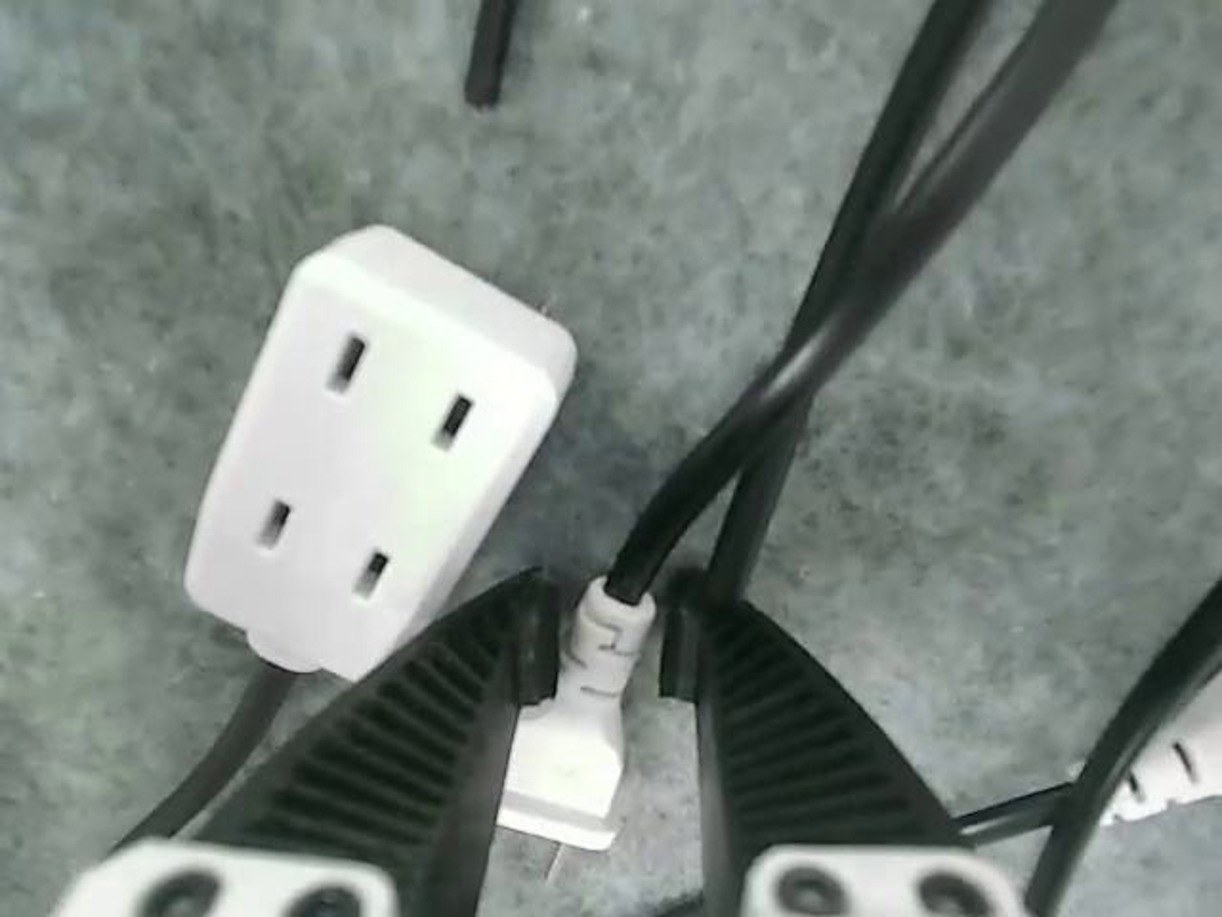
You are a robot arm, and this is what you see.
**Measure the width of the white outlet block near (384, 447) from the image. Answer in mm. Answer in JSON.**
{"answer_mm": 29}

